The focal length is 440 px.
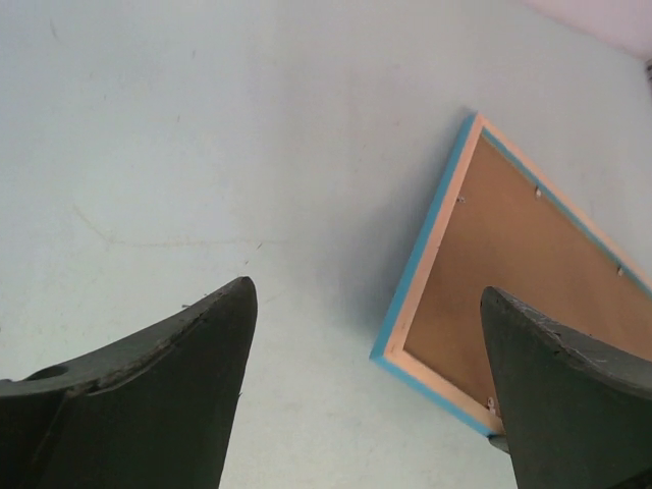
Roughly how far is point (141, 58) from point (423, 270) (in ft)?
1.007

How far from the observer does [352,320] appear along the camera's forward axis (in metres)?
0.409

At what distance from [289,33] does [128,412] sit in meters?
0.444

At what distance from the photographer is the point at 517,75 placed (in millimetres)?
587

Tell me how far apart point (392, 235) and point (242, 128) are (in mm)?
177

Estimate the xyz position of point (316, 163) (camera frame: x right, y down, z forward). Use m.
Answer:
(-0.008, -0.079, 0.429)

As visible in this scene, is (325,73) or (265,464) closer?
(265,464)

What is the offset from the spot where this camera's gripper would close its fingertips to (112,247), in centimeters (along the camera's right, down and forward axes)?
(-17.2, -1.6, 19.5)

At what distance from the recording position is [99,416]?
0.233 ft

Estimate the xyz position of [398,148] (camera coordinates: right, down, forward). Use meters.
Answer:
(0.080, -0.105, 0.474)

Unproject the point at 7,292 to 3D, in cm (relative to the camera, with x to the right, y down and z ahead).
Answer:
(-21.2, 3.2, 31.4)

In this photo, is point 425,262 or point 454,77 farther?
point 454,77

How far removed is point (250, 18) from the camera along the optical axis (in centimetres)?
43.4

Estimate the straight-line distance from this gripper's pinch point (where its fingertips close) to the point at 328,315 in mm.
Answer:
256

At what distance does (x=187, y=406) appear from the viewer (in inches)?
4.03

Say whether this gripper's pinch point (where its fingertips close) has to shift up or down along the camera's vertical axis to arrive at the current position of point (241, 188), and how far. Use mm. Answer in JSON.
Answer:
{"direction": "up", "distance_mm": 67}

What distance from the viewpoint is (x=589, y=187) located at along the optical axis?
0.603m

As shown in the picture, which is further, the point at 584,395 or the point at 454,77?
the point at 454,77

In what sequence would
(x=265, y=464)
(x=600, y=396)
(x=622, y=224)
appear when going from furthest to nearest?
(x=622, y=224) → (x=265, y=464) → (x=600, y=396)

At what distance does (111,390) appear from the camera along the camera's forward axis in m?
0.074

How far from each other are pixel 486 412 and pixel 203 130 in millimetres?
351

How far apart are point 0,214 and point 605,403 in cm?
37.3

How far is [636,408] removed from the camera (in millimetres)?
57

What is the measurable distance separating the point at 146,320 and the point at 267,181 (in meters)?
0.154

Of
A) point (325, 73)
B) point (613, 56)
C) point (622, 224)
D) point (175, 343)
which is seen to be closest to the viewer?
point (175, 343)

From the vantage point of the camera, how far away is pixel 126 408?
78mm

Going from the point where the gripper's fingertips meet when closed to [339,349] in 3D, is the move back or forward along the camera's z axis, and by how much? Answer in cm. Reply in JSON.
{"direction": "forward", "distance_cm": 24.8}
